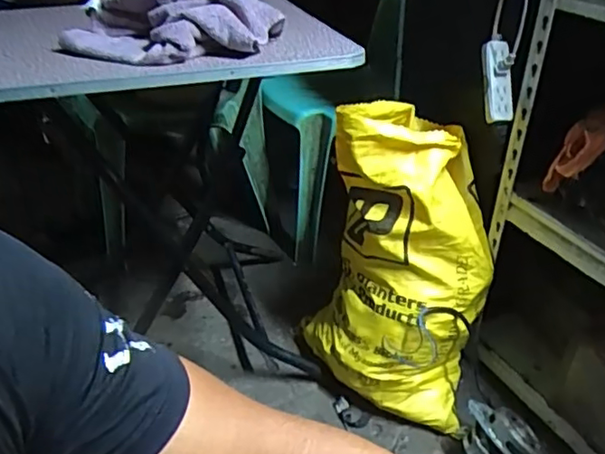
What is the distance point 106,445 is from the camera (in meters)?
0.302

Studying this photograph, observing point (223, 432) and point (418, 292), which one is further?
point (418, 292)

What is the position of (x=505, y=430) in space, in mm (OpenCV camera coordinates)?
(348, 347, 1017)

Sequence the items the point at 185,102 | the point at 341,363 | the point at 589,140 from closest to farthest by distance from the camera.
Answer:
the point at 589,140 → the point at 341,363 → the point at 185,102

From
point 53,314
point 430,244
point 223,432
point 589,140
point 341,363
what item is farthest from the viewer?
point 341,363

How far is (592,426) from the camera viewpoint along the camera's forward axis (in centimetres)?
104.1

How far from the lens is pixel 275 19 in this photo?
90.8 centimetres

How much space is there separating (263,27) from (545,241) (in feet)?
1.977

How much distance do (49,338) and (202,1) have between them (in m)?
0.709

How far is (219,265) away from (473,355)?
714 millimetres

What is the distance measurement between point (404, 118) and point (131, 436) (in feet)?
3.128

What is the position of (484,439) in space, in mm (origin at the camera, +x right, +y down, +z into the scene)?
(310, 363, 1015)

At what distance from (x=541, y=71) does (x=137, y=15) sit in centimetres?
67.1

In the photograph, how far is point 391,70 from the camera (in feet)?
5.294

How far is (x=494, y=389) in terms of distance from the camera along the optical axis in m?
1.227

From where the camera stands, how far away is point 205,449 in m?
0.332

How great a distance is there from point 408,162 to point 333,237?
0.545 meters

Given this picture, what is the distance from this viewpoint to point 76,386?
11.50 inches

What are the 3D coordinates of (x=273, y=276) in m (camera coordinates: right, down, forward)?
(-0.079, 0.135, 1.629)

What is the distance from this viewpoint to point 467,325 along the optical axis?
110.7 centimetres

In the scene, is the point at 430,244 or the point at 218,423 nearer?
the point at 218,423

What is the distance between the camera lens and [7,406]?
10.25 inches
